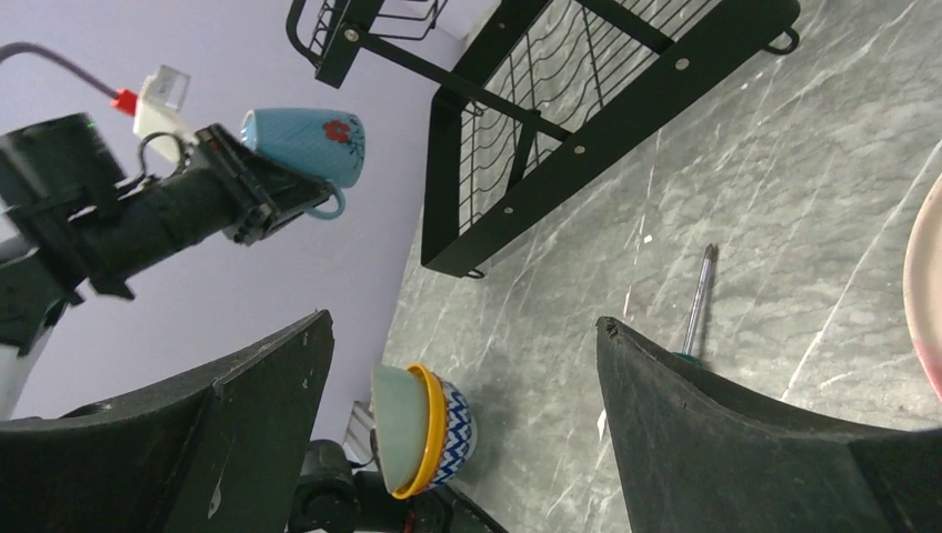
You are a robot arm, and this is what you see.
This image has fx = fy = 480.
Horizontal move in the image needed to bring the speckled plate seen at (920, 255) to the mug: left.
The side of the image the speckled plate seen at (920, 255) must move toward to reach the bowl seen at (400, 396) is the left.
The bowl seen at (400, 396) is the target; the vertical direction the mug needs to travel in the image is down.
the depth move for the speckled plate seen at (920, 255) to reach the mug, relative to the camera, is farther
